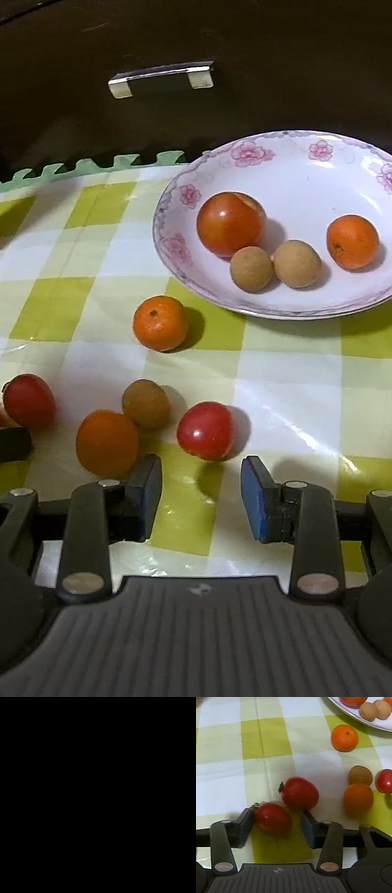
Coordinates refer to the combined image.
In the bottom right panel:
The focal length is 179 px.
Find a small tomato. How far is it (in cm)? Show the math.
Position in the image: (273, 818)
Opposite edges: (258, 807), (288, 832)
Span in the image = √((288 − 258)² + (832 − 807)²) = 39 px
Actual span ≈ 3.4 cm
Distance from the camera = focal length × actual span / span in the image = 179 × 3.4 / 39 = 15.6 cm
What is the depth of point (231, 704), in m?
0.232
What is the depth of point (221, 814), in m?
0.169
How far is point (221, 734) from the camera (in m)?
0.210
